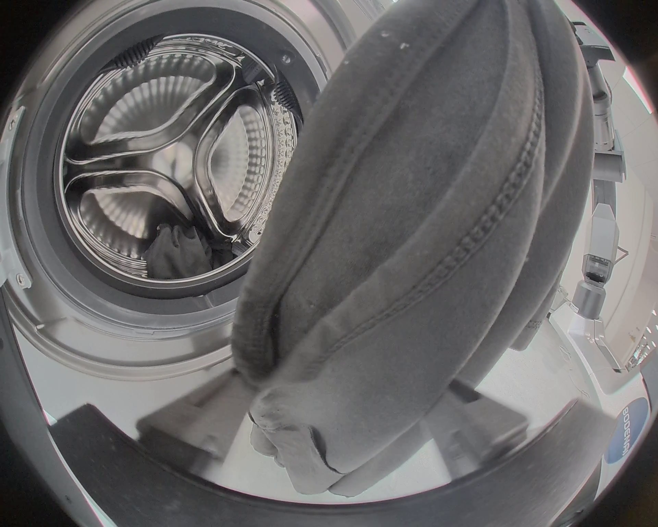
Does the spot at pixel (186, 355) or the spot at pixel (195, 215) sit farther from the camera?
spot at pixel (195, 215)
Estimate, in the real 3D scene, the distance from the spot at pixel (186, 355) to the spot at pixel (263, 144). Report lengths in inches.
19.2
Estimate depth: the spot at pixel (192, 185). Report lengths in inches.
12.0
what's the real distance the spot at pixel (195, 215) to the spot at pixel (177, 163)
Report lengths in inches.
5.0
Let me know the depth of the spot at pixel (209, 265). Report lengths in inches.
11.1
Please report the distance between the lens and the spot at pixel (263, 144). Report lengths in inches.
15.9
